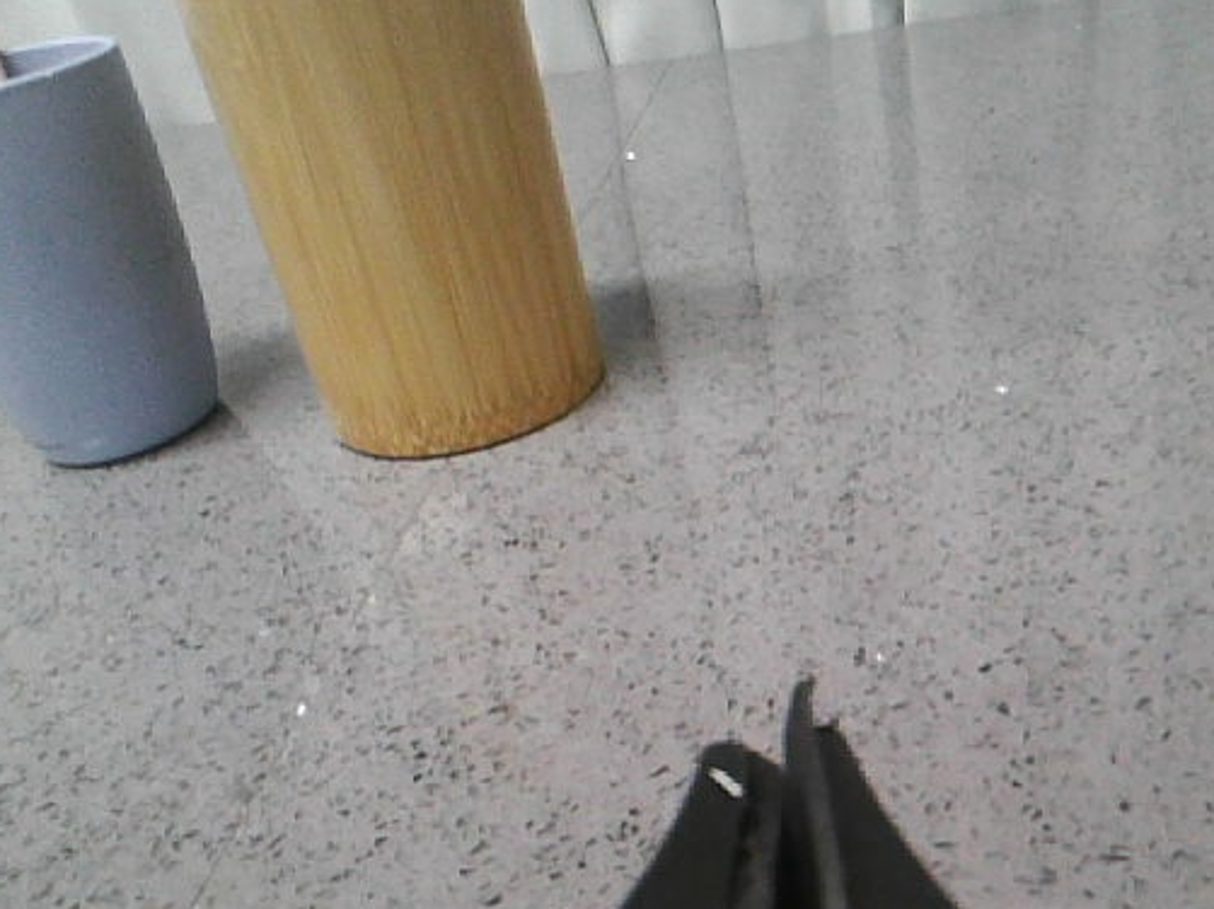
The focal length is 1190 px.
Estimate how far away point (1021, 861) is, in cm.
18.2
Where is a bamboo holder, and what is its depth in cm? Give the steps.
Location: (388, 194)
Endpoints: (254, 216), (554, 147)
Size in the image = √((554 - 254)² + (216 - 147)²) = 308 px
Real size ≈ 7.7 cm
Distance from the camera = focal length · real size / size in the image = 1190 · 7.7 / 308 = 29.8 cm
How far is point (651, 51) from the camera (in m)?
0.729
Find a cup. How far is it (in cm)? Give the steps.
Location: (85, 252)
Endpoints: (36, 46), (118, 459)
Size in the image = √((118 - 36)² + (459 - 46)²) = 421 px
Real size ≈ 12.2 cm
Distance from the camera = focal length · real size / size in the image = 1190 · 12.2 / 421 = 34.5 cm
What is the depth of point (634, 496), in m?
0.291
